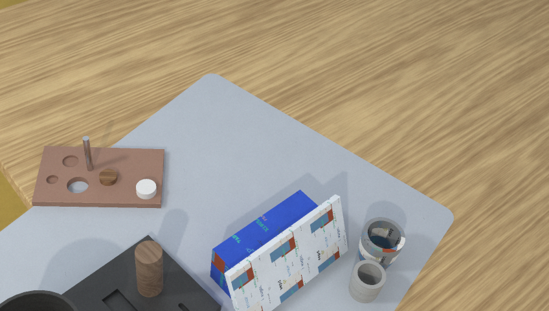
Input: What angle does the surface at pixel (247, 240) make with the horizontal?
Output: ~0°
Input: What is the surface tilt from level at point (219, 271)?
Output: ~90°
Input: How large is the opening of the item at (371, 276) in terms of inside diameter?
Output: ~2.6 cm
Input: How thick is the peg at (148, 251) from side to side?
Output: ~2.6 cm
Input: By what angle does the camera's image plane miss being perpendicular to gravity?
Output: ~42°
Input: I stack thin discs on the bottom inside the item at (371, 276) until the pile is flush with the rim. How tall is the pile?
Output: ~3.1 cm
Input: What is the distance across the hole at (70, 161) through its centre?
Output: ~1.9 cm
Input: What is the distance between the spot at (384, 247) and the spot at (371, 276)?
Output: ~5.0 cm
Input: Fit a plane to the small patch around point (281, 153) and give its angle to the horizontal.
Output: ~0°
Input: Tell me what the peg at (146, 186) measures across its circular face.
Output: ~2.3 cm
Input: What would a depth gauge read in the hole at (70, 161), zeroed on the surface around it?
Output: ~0.4 cm
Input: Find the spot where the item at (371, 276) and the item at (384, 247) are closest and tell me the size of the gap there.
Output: ~0.7 cm
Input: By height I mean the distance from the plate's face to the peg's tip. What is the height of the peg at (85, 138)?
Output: ~5.3 cm
